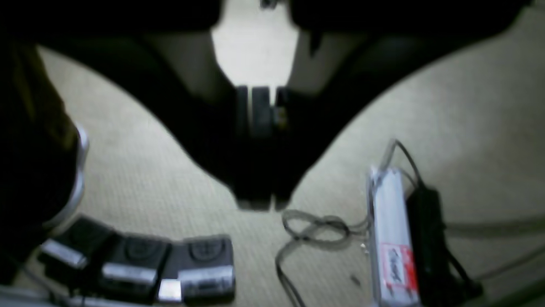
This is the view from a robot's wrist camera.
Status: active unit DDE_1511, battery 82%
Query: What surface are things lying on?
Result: A light beige, carpet-like floor
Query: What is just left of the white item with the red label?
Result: Cable
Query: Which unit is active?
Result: The active unit is DDE_1511.
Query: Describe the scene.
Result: A dark gripper reaches down from the top of the view over a pale, carpet-like surface. Three dark blocky items with pale labels sit in a row at the lower left, and a long white item with a red label lies at the right beside a dark object. Loose cables trail across the surface.
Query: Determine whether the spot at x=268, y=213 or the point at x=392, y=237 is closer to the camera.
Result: The point at x=392, y=237.
